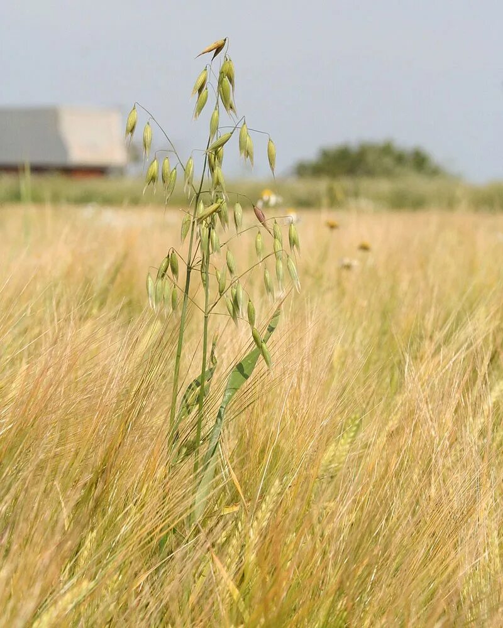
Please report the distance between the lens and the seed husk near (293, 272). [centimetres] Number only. 74.1
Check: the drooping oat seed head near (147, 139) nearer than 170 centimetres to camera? yes
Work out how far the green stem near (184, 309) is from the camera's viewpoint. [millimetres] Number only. 755
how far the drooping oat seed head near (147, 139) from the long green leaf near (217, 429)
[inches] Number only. 7.4
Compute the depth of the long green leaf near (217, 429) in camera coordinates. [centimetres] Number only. 74.0
